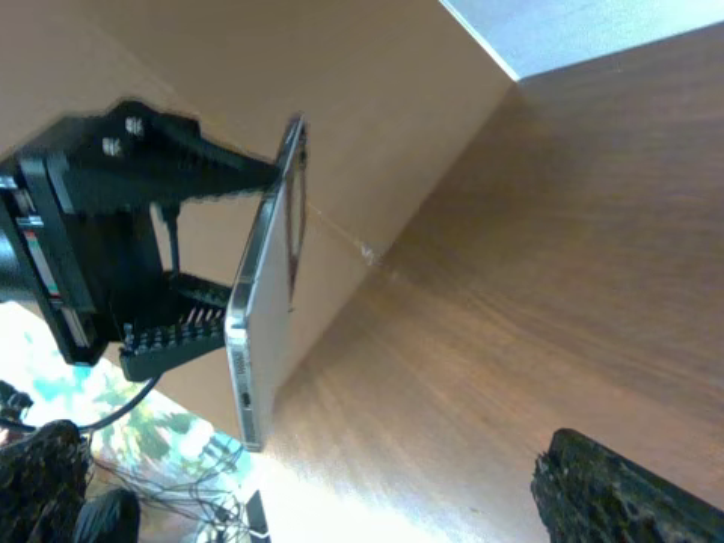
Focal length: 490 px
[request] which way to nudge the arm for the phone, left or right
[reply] left
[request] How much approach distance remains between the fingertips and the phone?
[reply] 7.5 cm
